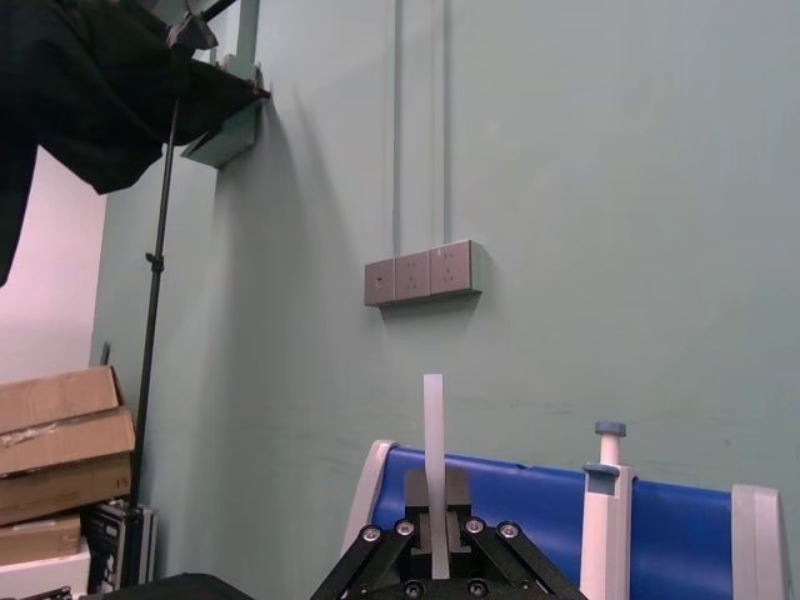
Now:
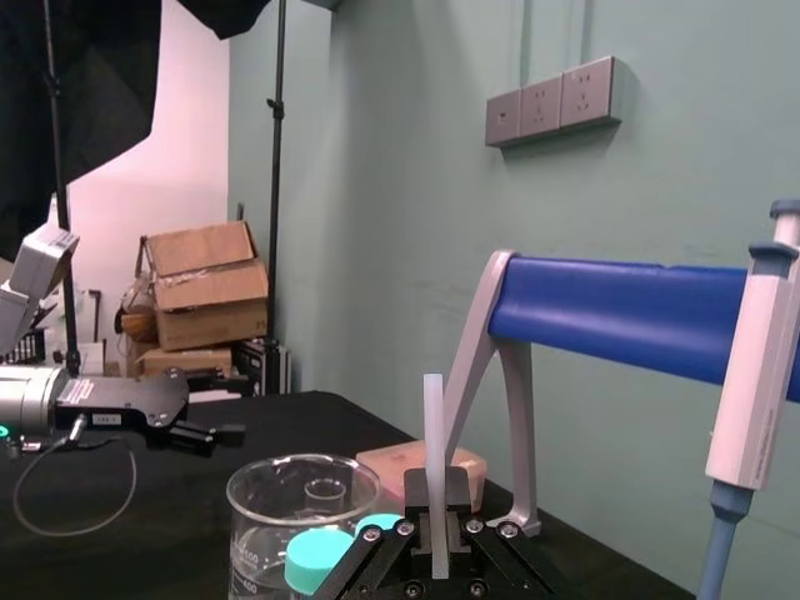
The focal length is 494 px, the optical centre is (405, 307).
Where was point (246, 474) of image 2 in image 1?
out of view
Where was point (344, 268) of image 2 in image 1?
[222, 418]
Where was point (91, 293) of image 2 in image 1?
out of view
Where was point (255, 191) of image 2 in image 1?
[125, 333]
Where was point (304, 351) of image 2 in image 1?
[173, 512]
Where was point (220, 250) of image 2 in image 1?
[77, 400]
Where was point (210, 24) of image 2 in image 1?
[89, 179]
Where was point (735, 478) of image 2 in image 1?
out of view
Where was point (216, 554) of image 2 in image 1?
out of view
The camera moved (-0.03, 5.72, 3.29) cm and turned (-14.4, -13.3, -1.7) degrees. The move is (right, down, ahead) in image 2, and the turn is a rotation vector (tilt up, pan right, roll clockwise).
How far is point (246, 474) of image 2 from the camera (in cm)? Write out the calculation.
Same point in image 1: out of view, so can't triangulate
Depth by eye ~ 31.9 cm
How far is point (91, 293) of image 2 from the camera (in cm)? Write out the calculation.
Same point in image 1: out of view, so can't triangulate
Depth by eye ~ 236.6 cm
